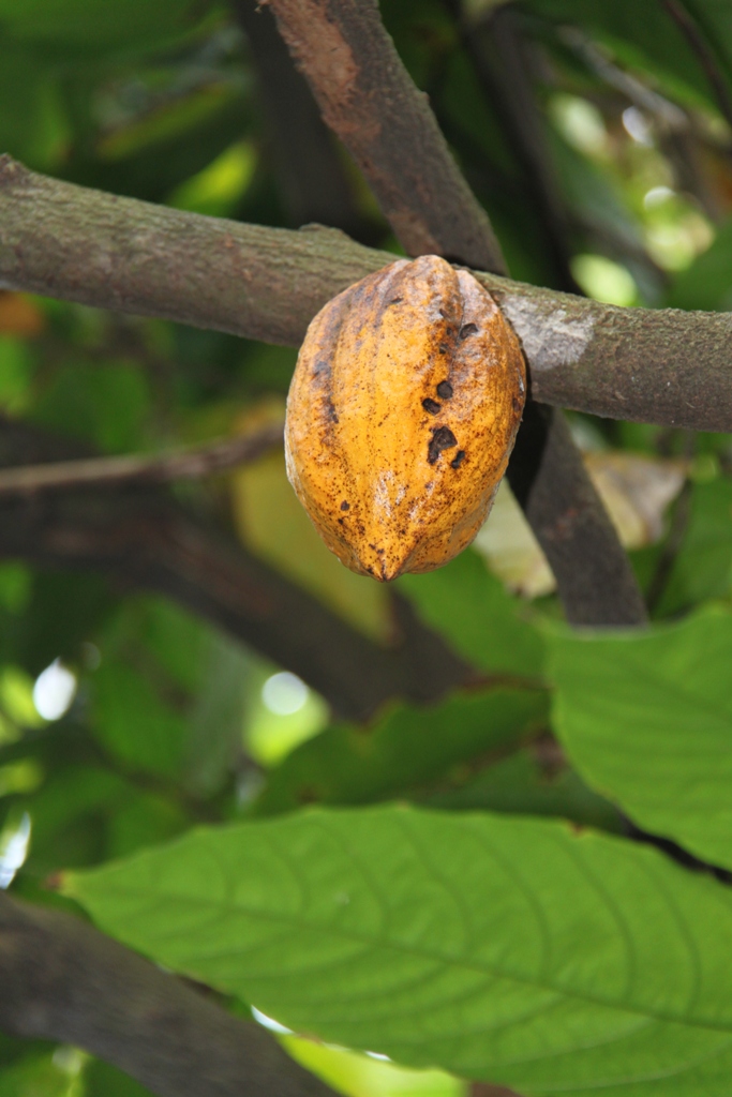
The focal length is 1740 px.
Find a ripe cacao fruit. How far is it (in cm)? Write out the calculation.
Pixel: (404, 416)
Edge pixels: (375, 576), (432, 256)
Size in the image = √((432 − 375)² + (576 − 256)²) = 325 px
True size ≈ 14.0 cm
Depth = focal length × true size ÷ size in the image = 1740 × 14.0 ÷ 325 = 75.0 cm
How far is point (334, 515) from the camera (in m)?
0.76
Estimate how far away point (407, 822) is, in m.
1.02
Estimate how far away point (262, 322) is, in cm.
81.0
